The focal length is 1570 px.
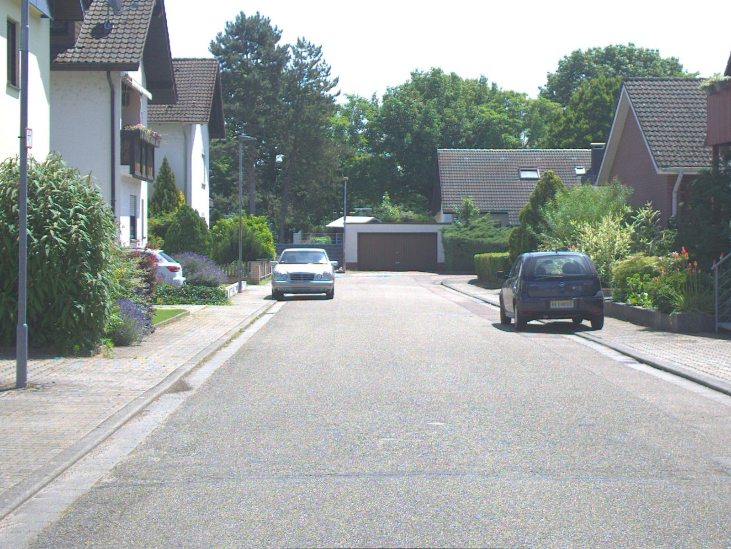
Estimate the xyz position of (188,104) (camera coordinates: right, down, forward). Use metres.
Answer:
(-7.25, -6.92, 64.08)

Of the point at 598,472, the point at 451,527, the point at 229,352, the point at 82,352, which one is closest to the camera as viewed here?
the point at 451,527

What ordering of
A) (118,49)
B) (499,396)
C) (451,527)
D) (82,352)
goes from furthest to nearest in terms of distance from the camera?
1. (118,49)
2. (82,352)
3. (499,396)
4. (451,527)

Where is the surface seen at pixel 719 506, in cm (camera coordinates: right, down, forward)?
(207, 135, 912)

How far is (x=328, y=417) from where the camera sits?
13856mm

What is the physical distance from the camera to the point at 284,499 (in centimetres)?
923

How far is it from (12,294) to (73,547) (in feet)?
42.5

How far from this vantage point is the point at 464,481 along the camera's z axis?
33.0 ft

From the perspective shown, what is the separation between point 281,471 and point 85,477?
4.38 feet

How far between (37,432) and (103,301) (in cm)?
819

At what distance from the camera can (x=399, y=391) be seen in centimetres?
1600

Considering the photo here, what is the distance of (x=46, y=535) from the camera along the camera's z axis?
28.1 feet

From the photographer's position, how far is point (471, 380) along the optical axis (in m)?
17.2

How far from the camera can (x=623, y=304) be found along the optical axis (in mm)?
33356

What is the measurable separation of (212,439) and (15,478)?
7.96 ft

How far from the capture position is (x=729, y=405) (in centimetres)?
1522

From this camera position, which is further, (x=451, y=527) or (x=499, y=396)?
(x=499, y=396)

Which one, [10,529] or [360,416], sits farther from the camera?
[360,416]

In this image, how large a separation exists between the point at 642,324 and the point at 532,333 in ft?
10.7

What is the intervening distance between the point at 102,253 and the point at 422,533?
1342 centimetres

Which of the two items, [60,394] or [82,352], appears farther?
[82,352]

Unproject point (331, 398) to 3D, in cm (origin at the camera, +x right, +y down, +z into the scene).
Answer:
(-34, 121, 1537)

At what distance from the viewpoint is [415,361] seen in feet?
65.2
